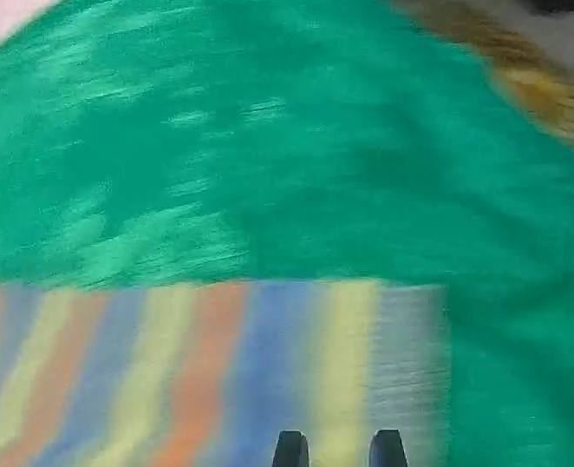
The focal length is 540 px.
Depth estimate for pixel [529, 346], please. Give it in millimetres. Digits only. 174
How far away from the viewer does pixel [306, 172] sit (millimetres)? Digits only. 277
Could you check which is nearer to the camera, pixel [229, 179] or pixel [112, 391]? pixel [112, 391]
Which object has the greater depth, pixel [551, 10] or pixel [322, 329]? pixel [551, 10]
I'd like the distance from the camera to pixel [297, 171]. Give it in millimetres. Digits only. 280
Between pixel [112, 391] and pixel [529, 346], how far is it (millimetres)? Digits only. 161
